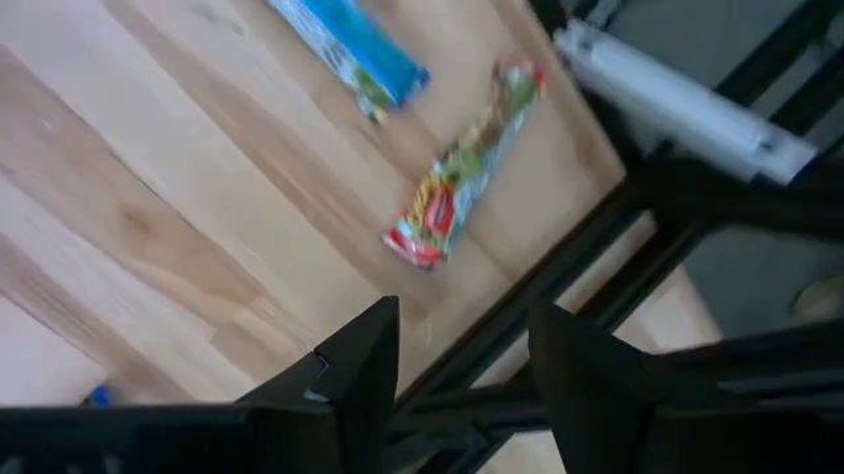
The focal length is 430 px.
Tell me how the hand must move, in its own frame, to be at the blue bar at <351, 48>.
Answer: Left: 1.9 in / up: 2.9 in / forward: 5.2 in
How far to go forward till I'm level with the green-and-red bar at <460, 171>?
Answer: 5.9 in
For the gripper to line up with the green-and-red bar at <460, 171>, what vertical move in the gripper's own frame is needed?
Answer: Up: 0.3 in
